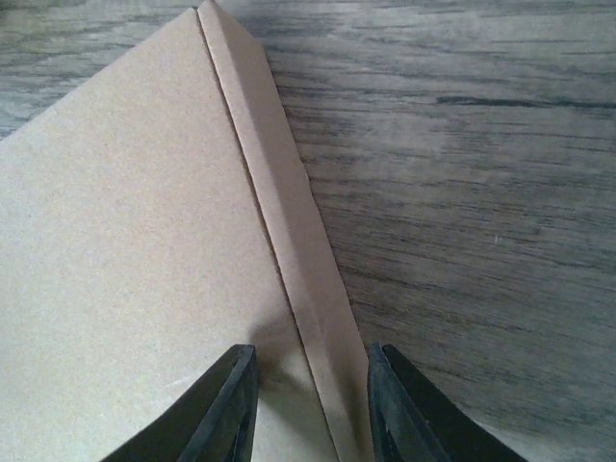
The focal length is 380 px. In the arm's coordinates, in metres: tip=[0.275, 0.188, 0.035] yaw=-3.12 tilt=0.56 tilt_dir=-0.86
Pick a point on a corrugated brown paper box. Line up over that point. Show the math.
Corrugated brown paper box: at (166, 240)
Spot straight below the gripper: (312, 366)
Gap right in the image: about -0.042 m
Gap up in the image: about 0.032 m
Image right, in the arm's axes = (cos(yaw), sin(yaw)) = (cos(-3.12), sin(-3.12)) = (-1.000, -0.022)
Image up, in the arm's axes = (-sin(yaw), cos(yaw)) = (0.022, -1.000)
Move = gap right * image right + gap up * image up = -0.042 * (-1.000, -0.022) + 0.032 * (0.022, -1.000) = (0.043, -0.031) m
Goal = tip + move = (0.275, 0.188) + (0.043, -0.031) = (0.318, 0.157) m
Length of the move = sqrt(0.043^2 + (-0.031)^2) = 0.053 m
Lined up before moving (within 0.02 m)? 0.053 >= 0.02, so no
